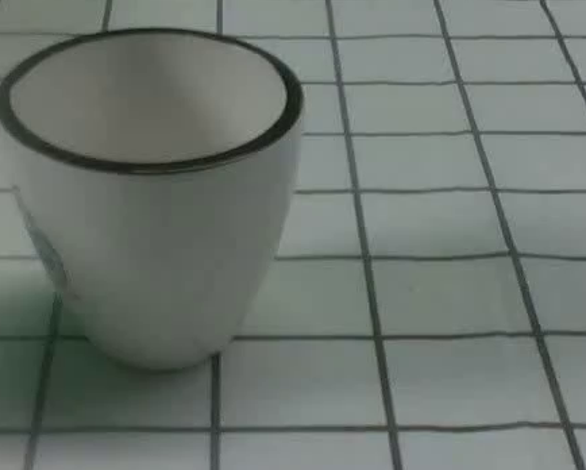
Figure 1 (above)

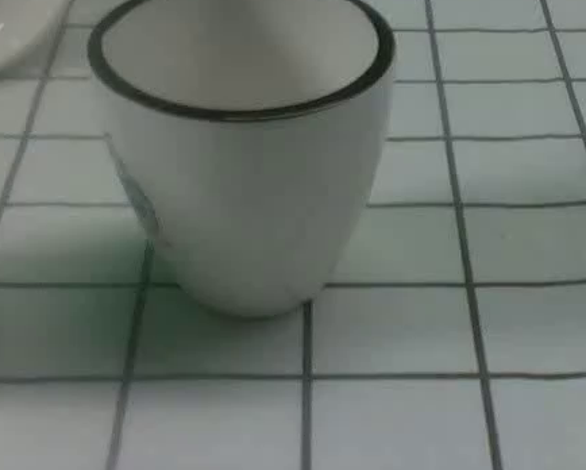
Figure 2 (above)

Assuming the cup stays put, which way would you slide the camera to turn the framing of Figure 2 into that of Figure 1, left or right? right
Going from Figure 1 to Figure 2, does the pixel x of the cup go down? no
